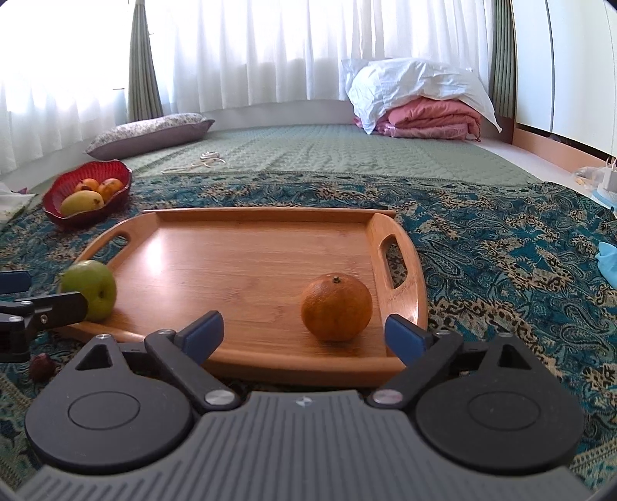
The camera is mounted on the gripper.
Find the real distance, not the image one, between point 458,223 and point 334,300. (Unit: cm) Best guess: 30.4cm.
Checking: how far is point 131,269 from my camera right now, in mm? Roughly 295mm.
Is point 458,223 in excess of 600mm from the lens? No.
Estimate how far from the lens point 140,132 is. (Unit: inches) Point 140,132 sits about 45.1in away.
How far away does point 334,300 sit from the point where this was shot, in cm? I'd say 18.7cm.
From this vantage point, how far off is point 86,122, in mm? Point 86,122 sits about 1101mm away.
